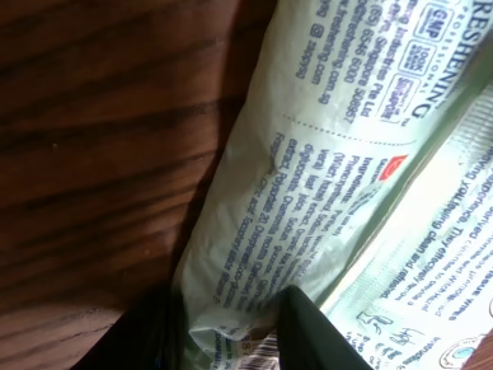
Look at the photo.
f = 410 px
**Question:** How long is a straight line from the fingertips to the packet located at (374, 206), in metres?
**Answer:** 0.042m.

